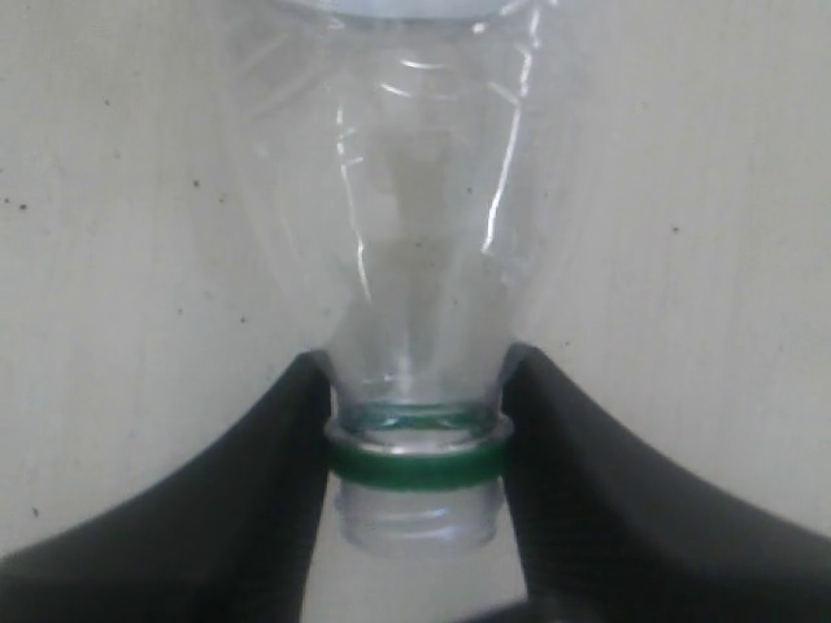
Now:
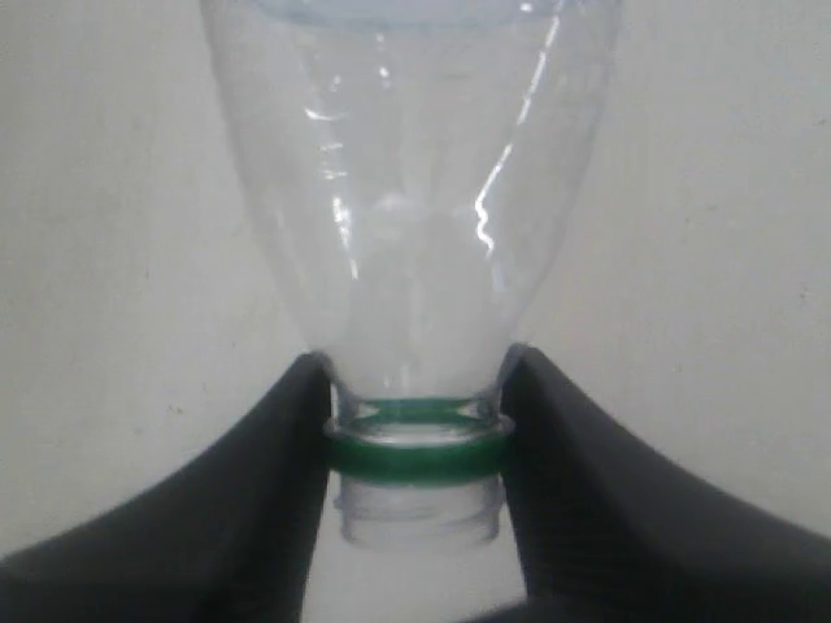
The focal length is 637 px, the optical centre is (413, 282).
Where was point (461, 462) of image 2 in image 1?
moved
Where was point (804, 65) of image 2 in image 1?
out of view
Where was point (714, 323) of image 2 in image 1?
out of view
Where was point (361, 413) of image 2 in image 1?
moved
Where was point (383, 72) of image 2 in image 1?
out of view
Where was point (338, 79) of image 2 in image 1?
out of view
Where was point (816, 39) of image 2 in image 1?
out of view
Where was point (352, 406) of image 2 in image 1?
moved
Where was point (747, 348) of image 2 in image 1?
out of view
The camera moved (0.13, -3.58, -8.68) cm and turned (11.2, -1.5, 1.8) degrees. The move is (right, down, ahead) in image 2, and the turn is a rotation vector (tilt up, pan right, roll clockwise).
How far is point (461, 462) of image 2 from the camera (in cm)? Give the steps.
Same point in image 1: it moved, so can't triangulate
Estimated depth ≈ 10.4 cm
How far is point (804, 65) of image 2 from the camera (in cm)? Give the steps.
Same point in image 1: out of view, so can't triangulate
Estimated depth ≈ 24.1 cm
